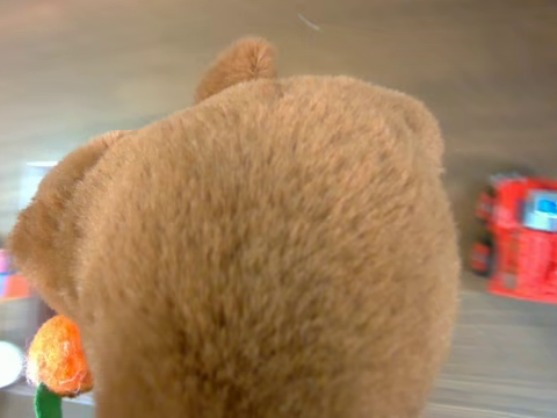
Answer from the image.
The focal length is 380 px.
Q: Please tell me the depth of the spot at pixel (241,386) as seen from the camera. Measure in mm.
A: 54 mm
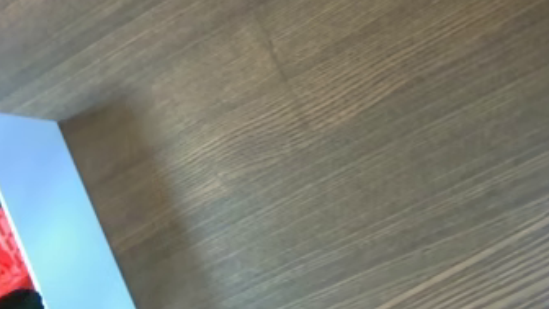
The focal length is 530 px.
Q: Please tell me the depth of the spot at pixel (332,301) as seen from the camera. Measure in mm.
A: 365 mm
